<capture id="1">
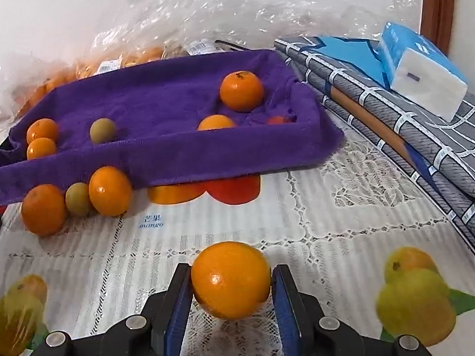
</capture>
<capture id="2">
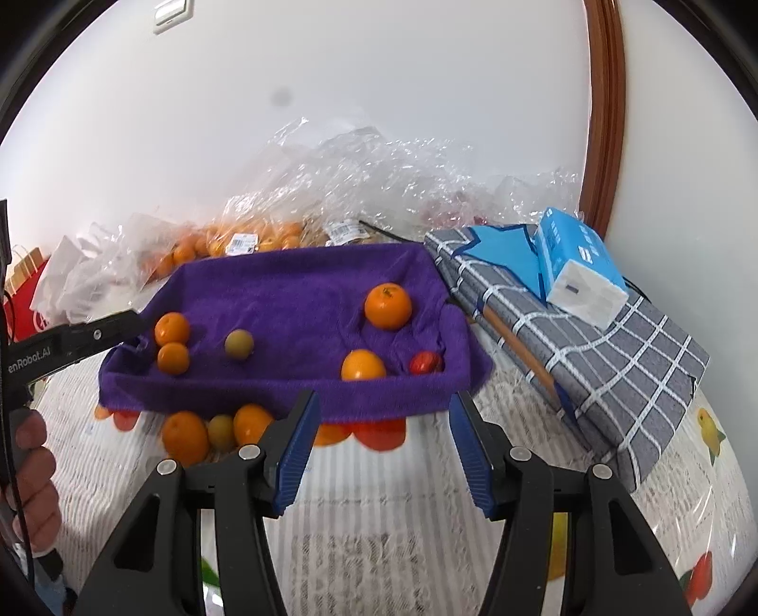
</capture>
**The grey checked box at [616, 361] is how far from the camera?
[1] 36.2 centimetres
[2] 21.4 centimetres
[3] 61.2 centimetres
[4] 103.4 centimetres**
2

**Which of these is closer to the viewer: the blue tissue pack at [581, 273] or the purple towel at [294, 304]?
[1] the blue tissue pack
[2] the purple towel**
1

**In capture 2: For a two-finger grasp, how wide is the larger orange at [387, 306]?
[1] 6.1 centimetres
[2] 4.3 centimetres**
2

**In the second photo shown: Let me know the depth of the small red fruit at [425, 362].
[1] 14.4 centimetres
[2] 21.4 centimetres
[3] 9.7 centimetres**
2

